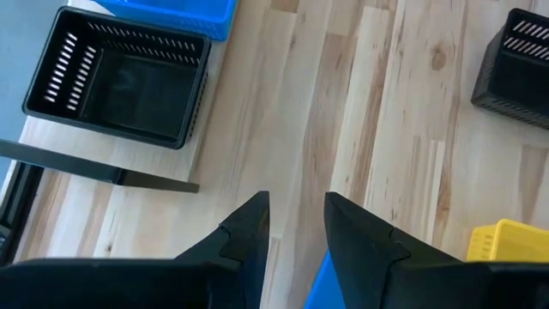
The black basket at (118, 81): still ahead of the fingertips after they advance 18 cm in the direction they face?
yes
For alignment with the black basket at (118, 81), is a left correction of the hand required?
yes
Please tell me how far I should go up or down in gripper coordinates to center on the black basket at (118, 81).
2.8 cm up
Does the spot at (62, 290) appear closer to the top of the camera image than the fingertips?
no
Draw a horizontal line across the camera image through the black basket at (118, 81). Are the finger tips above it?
no
